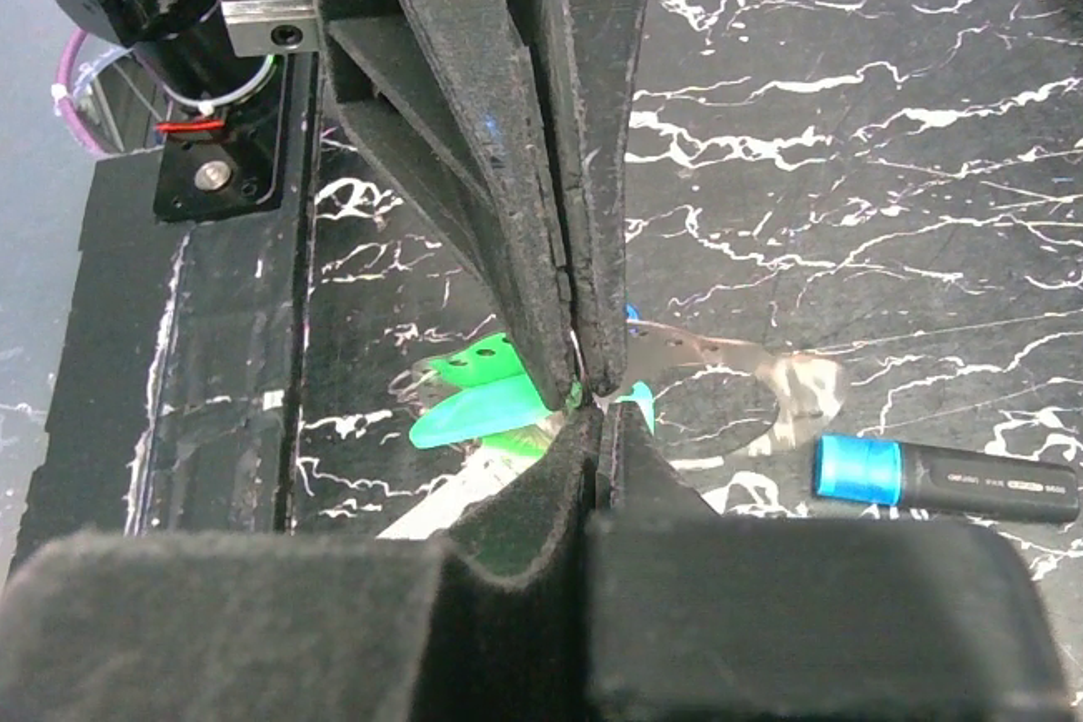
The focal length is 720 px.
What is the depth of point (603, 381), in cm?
12.8
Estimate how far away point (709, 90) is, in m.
0.411
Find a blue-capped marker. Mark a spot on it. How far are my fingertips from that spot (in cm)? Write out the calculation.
Where the fingertips would meet: pixel (605, 415), depth ≈ 14.9 cm
Blue-capped marker: pixel (944, 478), depth ≈ 29.4 cm
Forward = object depth - fingertip depth = 29.4 - 14.9 = 14.5 cm
Right of the fingertips ≈ 13.1 cm
Down from the fingertips ≈ 4.3 cm
Total distance = √(forward² + right² + down²) = √(14.5² + 13.1² + 4.3²) = 20.0 cm
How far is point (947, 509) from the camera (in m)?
0.295
